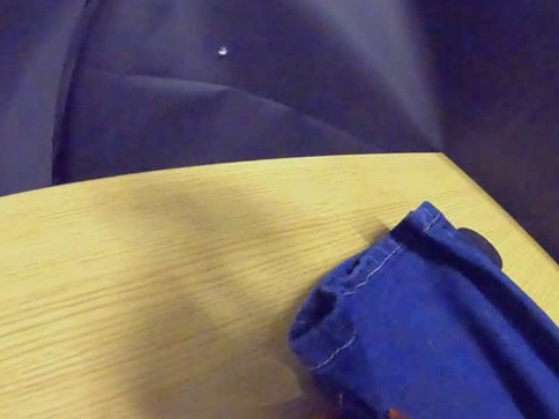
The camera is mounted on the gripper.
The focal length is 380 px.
Query: distance the spot at (221, 142) and the spot at (405, 142)
In m, please. Number only.
Result: 0.23
Query: I'd like the distance from the camera to the spot at (215, 37). In m, please. Number only.
Result: 0.40
Query: Give the pixel coordinates of the table. It may not be in the frame, in which case answer 'can't see it'.
Result: (68, 292)
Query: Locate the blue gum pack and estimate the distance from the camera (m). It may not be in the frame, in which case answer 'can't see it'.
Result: can't see it
